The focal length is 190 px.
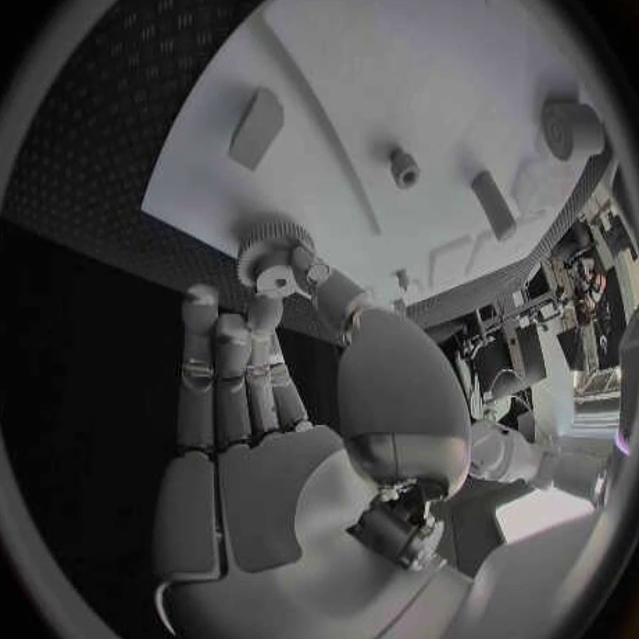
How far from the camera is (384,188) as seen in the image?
9.6cm

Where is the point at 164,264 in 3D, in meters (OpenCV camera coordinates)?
(-0.143, -0.041, 0.133)

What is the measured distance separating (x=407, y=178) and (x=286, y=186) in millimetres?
69

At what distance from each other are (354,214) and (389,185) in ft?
0.129

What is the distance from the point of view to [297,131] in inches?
2.92

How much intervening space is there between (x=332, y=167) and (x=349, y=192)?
2.2 centimetres

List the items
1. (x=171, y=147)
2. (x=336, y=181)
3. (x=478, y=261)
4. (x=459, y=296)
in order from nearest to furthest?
1. (x=171, y=147)
2. (x=336, y=181)
3. (x=478, y=261)
4. (x=459, y=296)

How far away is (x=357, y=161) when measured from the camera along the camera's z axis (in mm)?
81

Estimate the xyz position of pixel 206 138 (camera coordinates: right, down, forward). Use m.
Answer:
(-0.055, -0.072, 0.065)

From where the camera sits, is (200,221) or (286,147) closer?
(286,147)

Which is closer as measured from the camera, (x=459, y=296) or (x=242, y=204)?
(x=242, y=204)

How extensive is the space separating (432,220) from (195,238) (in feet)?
0.615

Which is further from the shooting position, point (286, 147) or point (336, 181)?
point (336, 181)

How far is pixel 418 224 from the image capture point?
0.416 feet

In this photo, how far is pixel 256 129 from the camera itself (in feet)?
0.165

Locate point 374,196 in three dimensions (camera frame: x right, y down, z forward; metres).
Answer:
(0.034, -0.059, 0.101)

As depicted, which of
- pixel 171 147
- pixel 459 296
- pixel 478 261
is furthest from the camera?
pixel 459 296

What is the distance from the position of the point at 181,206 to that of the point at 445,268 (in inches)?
11.28

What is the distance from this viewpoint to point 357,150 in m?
0.075

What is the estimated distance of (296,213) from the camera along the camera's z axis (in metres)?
0.122

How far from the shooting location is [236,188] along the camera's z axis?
9.5cm

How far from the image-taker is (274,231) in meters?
0.117
